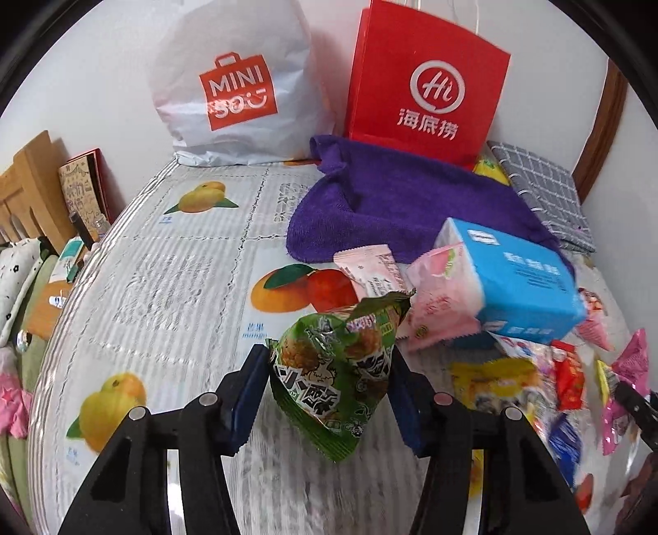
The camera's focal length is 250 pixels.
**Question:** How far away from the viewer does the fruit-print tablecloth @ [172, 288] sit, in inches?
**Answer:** 6.8 in

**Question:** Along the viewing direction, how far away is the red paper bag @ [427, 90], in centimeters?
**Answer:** 25.0 cm

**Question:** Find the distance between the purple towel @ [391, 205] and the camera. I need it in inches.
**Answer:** 10.9 in

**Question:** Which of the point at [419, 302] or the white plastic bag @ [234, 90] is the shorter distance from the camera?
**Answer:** the point at [419, 302]

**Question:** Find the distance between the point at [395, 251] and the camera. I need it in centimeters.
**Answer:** 21.0 cm

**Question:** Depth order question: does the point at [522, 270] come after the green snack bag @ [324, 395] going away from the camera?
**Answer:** yes

